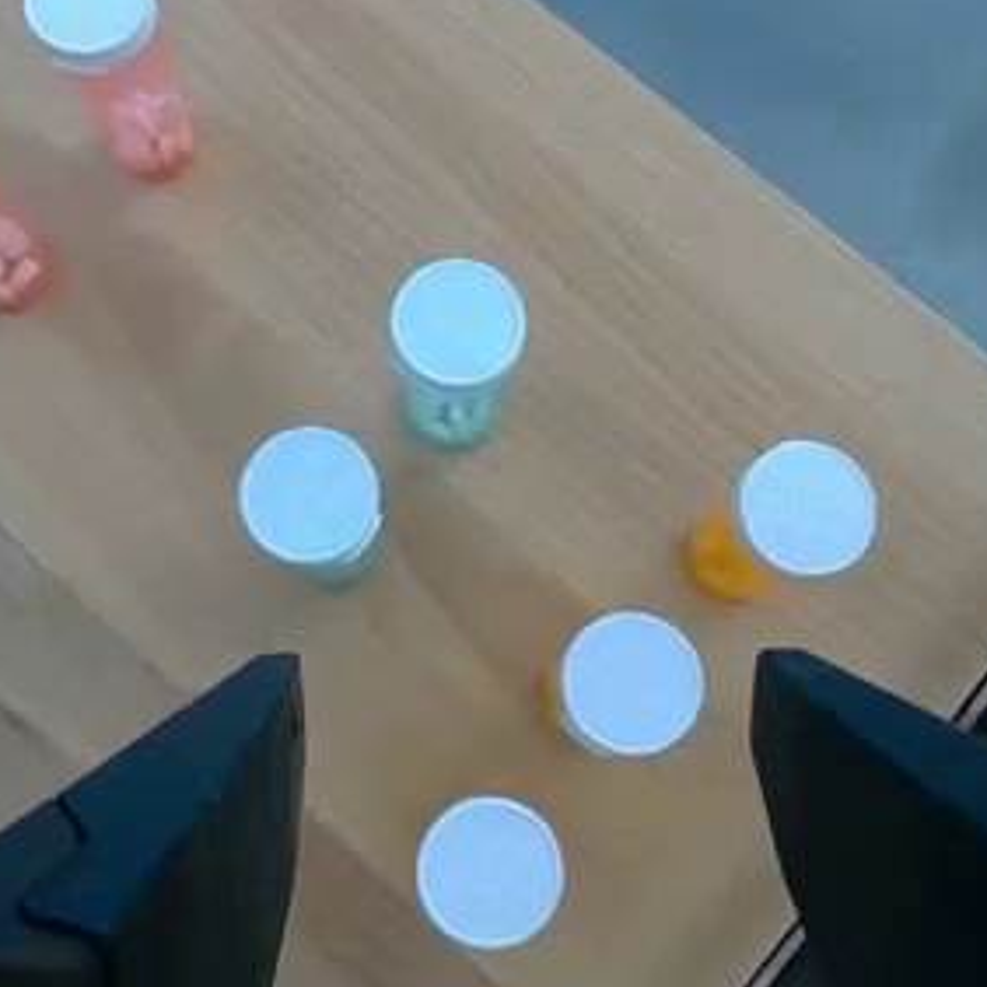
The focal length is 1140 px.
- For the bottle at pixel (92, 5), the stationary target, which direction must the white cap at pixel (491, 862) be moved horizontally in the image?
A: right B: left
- B
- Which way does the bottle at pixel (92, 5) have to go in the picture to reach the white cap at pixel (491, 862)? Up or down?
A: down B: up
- A
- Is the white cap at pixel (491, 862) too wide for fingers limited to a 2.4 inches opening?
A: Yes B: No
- B
